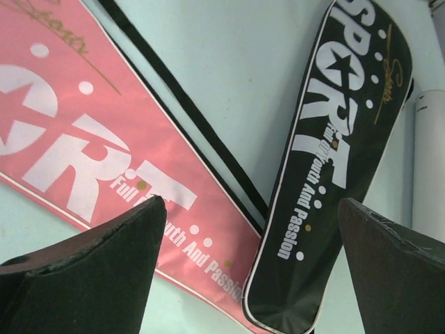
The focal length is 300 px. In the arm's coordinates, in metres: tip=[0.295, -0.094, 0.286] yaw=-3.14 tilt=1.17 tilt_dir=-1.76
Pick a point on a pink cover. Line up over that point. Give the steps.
Pink cover: at (61, 132)
Spot straight below the gripper: (168, 226)
Gap right in the image ≈ -0.128 m
Gap up in the image ≈ 0.103 m
Image right, in the arm's axes = (cos(yaw), sin(yaw)) = (cos(-3.14), sin(-3.14)) = (-1.000, -0.002)
Image up, in the arm's axes = (-sin(yaw), cos(yaw)) = (0.002, -1.000)
Move = gap right × image right + gap up × image up = -0.128 × (-1.000, -0.002) + 0.103 × (0.002, -1.000) = (0.128, -0.103) m
Target = tip + move = (0.295, -0.094) + (0.128, -0.103) = (0.423, -0.197) m
Distance to move = √(0.128² + (-0.103)²) = 0.164 m
Lined up before the move (within 0.02 m)? 0.164 ≥ 0.02, so no
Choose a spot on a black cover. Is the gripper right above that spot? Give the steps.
Black cover: at (336, 152)
Spot straight below the gripper: (168, 226)
Gap right in the image ≈ 0.240 m
Gap up in the image ≈ 0.116 m
Image right, in the arm's axes = (cos(yaw), sin(yaw)) = (cos(-3.14), sin(-3.14)) = (-1.000, -0.002)
Image up, in the arm's axes = (-sin(yaw), cos(yaw)) = (0.002, -1.000)
Move = gap right × image right + gap up × image up = 0.240 × (-1.000, -0.002) + 0.116 × (0.002, -1.000) = (-0.240, -0.116) m
Target = tip + move = (0.295, -0.094) + (-0.240, -0.116) = (0.055, -0.210) m
Distance to move = √((-0.240)² + (-0.116)²) = 0.267 m
Lined up (within 0.02 m)? 0.267 ≥ 0.02, so no
